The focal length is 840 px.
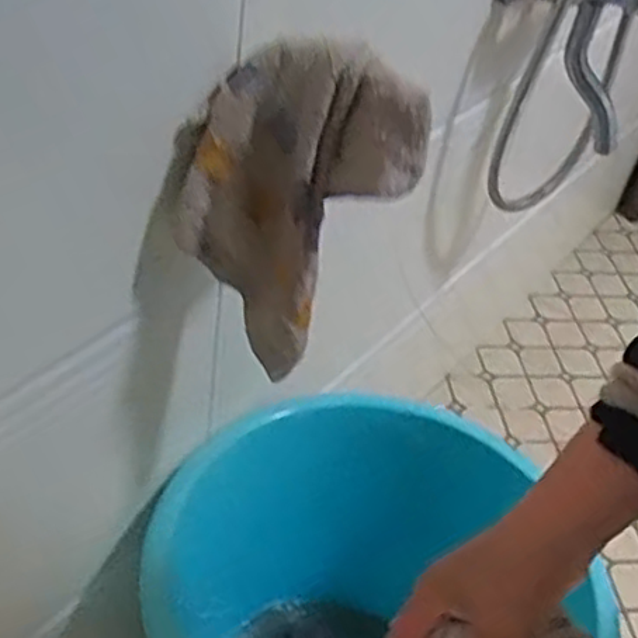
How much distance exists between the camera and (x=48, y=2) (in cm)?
41.3

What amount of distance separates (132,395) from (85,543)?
0.498 feet

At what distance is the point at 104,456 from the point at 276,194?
0.847 feet

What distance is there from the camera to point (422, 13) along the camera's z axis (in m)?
0.700

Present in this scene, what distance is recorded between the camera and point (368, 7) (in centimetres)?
62.9

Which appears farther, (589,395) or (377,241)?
(589,395)

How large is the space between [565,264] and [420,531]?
2.560 ft

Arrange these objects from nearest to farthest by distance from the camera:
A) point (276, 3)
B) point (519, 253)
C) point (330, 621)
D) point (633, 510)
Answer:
point (633, 510)
point (276, 3)
point (330, 621)
point (519, 253)

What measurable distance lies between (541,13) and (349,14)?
1.129 feet

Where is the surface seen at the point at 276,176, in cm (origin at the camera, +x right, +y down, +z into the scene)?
(-2.8, -9.3, 54.6)

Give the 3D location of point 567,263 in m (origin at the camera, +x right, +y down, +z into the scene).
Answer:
(0.486, -0.109, 1.666)

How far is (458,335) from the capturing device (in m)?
1.595

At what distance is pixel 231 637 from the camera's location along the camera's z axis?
96.6cm

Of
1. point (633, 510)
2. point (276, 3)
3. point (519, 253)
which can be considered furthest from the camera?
point (519, 253)

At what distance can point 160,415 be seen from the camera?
702 mm

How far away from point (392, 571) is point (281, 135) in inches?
27.70

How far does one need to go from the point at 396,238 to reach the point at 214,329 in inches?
11.96

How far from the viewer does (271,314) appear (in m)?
0.607

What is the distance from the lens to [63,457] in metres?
0.615

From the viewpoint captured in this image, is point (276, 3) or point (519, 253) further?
point (519, 253)

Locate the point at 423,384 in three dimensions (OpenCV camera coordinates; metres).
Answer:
(0.195, 0.122, 1.584)

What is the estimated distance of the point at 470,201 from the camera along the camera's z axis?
1.054m

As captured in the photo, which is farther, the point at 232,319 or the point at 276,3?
the point at 232,319
